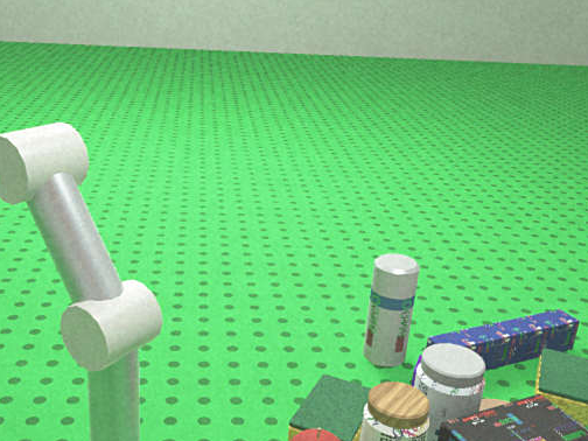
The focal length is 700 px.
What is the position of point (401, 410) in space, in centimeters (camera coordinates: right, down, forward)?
(9.6, 16.9, 62.7)

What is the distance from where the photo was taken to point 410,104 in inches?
93.30

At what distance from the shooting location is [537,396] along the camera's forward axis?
0.693 metres

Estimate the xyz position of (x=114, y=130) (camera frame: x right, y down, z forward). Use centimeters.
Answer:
(-47.0, -23.8, 181.6)

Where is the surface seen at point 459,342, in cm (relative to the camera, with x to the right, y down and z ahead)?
(19.7, 14.6, 85.2)

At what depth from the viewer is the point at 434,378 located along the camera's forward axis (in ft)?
2.251

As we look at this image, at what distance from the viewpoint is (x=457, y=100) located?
2.478 metres

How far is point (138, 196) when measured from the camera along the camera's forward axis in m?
1.364

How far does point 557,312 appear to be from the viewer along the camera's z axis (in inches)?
37.27

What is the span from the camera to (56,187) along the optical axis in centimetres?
51.7

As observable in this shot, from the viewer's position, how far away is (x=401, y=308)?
0.834 m

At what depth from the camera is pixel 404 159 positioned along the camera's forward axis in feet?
5.722
